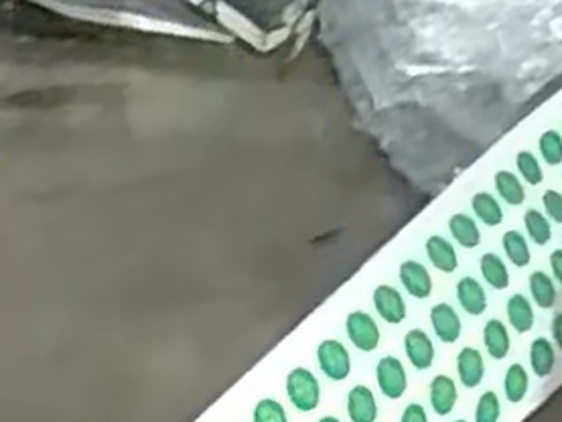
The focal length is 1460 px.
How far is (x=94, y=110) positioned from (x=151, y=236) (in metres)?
0.049

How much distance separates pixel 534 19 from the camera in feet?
1.411

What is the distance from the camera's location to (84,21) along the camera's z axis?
1.506 ft

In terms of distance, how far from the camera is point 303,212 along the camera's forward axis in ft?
1.408

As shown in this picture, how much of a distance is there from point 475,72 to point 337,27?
5.7 centimetres

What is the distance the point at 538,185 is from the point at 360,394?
10.1 centimetres

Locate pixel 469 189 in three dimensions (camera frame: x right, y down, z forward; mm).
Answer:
(49, -6, 393)

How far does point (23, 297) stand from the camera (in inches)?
15.16

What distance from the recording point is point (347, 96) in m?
0.465

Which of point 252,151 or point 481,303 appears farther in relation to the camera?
point 252,151

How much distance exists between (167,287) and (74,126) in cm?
6.5

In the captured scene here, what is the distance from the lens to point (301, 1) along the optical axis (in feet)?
1.567

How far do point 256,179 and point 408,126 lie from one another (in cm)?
4.9

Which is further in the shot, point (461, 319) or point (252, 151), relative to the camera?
point (252, 151)

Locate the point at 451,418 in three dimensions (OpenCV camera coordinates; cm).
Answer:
(4.1, 5.1, 36.3)

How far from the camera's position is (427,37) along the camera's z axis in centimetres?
43.9

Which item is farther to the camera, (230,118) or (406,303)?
(230,118)

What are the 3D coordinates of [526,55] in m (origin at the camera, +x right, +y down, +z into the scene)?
(0.070, -0.045, 0.432)

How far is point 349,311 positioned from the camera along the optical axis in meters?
0.348

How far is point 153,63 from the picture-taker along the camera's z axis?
461mm
